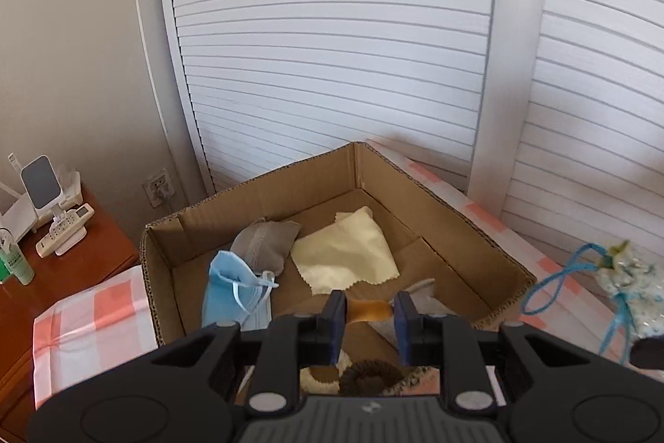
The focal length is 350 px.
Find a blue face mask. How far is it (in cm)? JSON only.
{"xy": [224, 298], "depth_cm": 27.5}
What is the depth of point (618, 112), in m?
0.281
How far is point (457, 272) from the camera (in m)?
0.316
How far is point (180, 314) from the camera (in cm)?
28.4
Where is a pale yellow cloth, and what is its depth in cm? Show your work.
Position in the image: (350, 251)
Edges: (300, 273), (384, 237)
Size in pixels = √((384 − 300)² + (273 − 237)²) = 91 px
True size ≈ 8.7 cm
Distance from the camera = focal length × true size / size in pixels = 350 × 8.7 / 91 = 33.5 cm
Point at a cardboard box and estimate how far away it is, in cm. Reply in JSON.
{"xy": [431, 238], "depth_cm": 33.7}
